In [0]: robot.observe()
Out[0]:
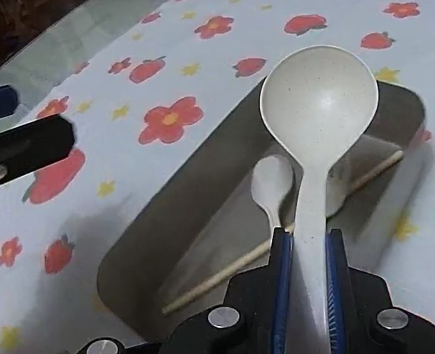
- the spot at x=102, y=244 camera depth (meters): 0.303
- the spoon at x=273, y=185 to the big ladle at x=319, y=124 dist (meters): 0.097
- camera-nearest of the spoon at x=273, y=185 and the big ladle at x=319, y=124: big ladle
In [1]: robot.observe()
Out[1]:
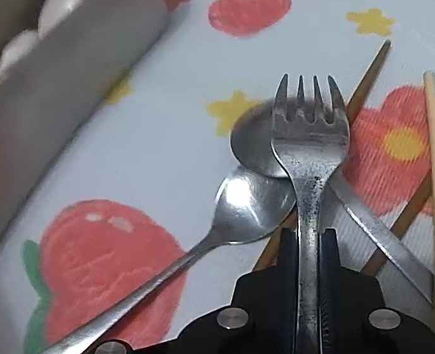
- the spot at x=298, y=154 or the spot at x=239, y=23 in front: spot at x=298, y=154
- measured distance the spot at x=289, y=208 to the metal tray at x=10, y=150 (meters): 0.126
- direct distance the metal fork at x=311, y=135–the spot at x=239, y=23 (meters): 0.102
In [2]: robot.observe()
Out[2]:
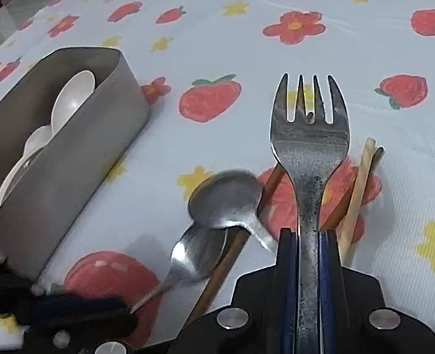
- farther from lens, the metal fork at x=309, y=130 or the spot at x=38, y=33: spot at x=38, y=33
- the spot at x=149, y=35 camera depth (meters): 0.405
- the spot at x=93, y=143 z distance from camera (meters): 0.260
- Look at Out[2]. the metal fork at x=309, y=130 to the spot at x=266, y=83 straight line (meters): 0.162
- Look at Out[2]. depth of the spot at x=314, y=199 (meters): 0.124
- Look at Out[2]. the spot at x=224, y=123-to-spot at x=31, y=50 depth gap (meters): 0.250
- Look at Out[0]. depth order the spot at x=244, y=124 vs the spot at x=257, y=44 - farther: spot at x=257, y=44
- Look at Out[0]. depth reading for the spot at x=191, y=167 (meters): 0.250
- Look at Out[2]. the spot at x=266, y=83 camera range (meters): 0.284
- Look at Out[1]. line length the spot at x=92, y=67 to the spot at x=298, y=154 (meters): 0.114
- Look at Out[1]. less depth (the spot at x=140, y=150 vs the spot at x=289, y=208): spot at x=289, y=208
